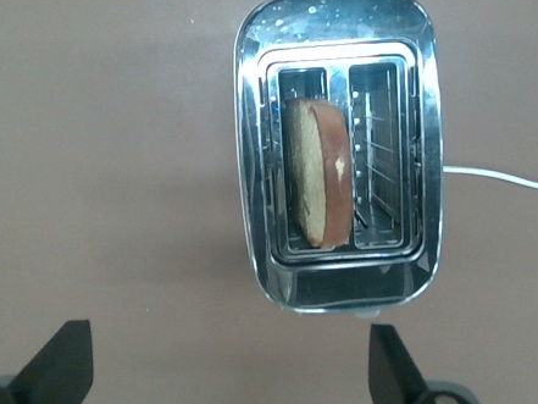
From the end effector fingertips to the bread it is 177 mm.
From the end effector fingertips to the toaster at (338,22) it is 247 mm.
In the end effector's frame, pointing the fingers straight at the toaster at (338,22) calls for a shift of 64 mm right and 140 mm up.
